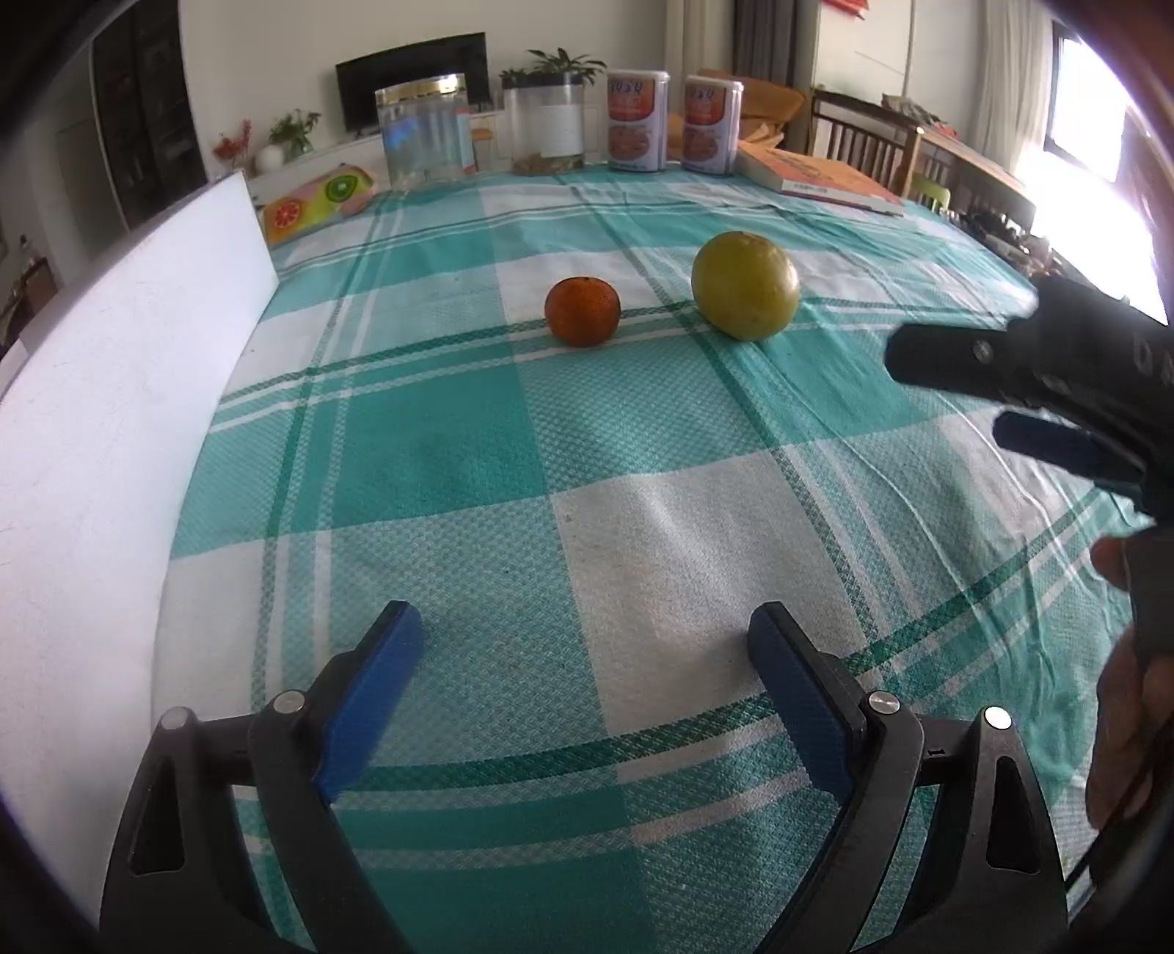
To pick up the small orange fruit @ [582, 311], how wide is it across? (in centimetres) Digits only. 3.2
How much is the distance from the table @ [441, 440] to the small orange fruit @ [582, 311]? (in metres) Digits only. 0.076
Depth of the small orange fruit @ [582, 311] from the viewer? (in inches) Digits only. 6.8
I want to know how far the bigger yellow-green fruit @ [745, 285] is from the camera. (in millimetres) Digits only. 161
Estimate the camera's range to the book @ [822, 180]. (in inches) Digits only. 14.4
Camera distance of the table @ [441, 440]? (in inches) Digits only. 6.1
